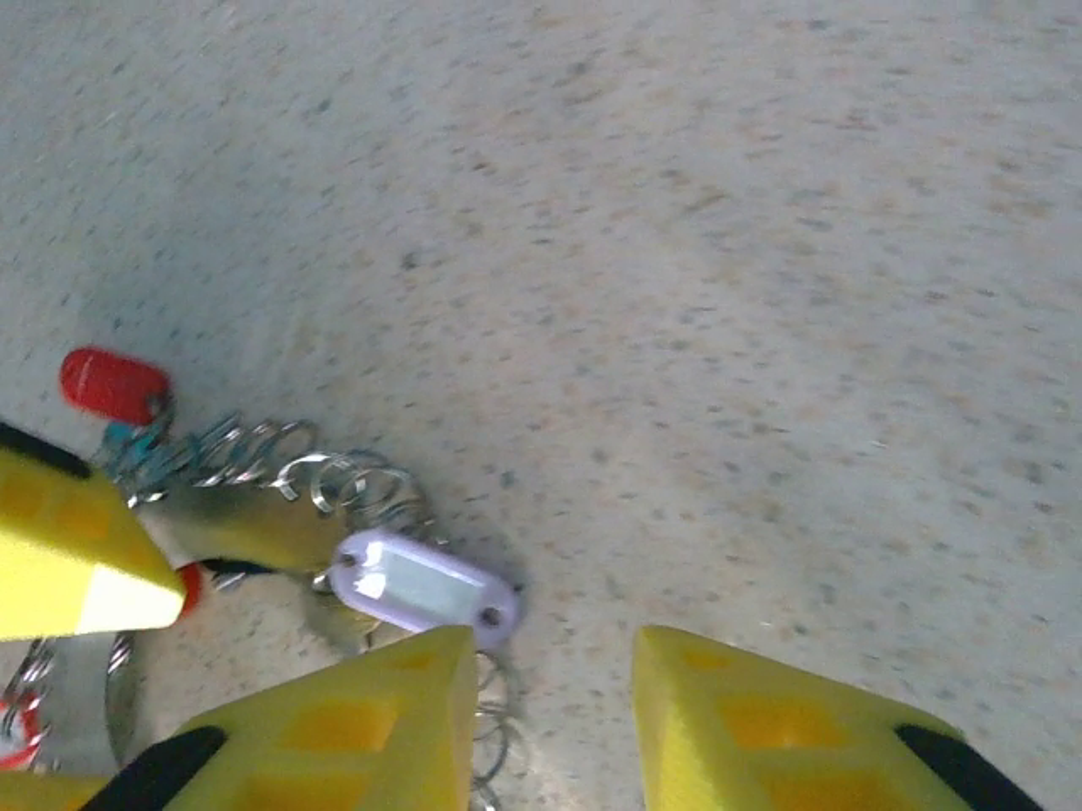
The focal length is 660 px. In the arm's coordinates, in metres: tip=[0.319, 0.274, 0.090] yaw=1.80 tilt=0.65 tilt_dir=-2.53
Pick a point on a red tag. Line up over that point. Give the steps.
Red tag: at (110, 381)
Spot straight below the gripper: (636, 589)
Error right in the picture ~ -0.176 m
Error up in the picture ~ 0.064 m
Picture right, in the arm's axes = (cos(yaw), sin(yaw)) = (cos(1.80), sin(1.80)) = (-0.227, 0.974)
Picture up, in the arm's axes = (-sin(yaw), cos(yaw)) = (-0.974, -0.227)
Move = error right * picture right + error up * picture up = -0.176 * (-0.227, 0.974) + 0.064 * (-0.974, -0.227) = (-0.022, -0.186) m
New position = tip + move = (0.319, 0.274) + (-0.022, -0.186) = (0.297, 0.088) m
Distance to move = sqrt((-0.022)**2 + (-0.186)**2) = 0.187 m
Already lined up (within 0.02 m)? 0.187 >= 0.02, so no
